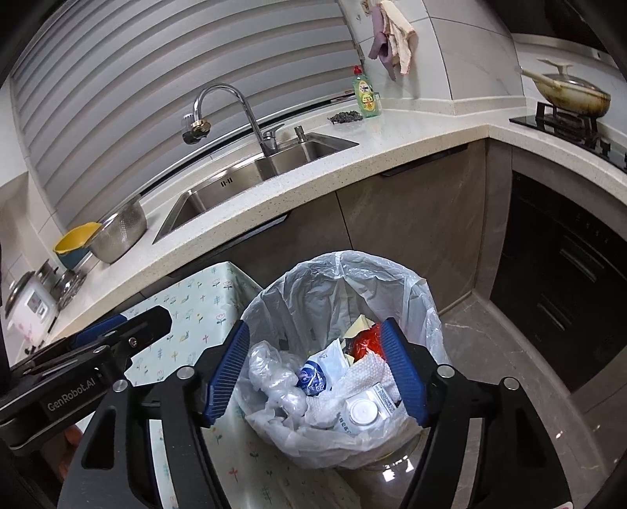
Find the depth of point <220, 257>. Use a full sentence.
Answer: From where the picture was taken, point <220, 257> is about 474 mm away.
Is it point <510, 253> or the trash at pixel <314, 376> that's closer to the camera? Use a full sentence.
Answer: Looking at point <510, 253> and the trash at pixel <314, 376>, the camera sits closer to the trash at pixel <314, 376>.
How far does the trash at pixel <314, 376> sit from point <220, 257>? Use a full sentence.
Answer: From point <220, 257> to the trash at pixel <314, 376> it is 309 mm.
How far away from the viewer does point <255, 90> sit? Tell me briefly.
Answer: The distance from the camera to point <255, 90> is 773 mm.
How far is point <198, 266> from where the picture was taken? Tell me briefly.
Answer: The z-distance from the camera to point <198, 266> is 460 mm.
If I'm looking through this camera, how far away is point <274, 205>? Tell me briefly.
Answer: Point <274, 205> lies at roughly 444 mm from the camera.
Between point <510, 253> and point <198, 266>, how far is it? Tell me briefly.
Answer: The 3D distance between point <198, 266> and point <510, 253> comes to 925 mm.
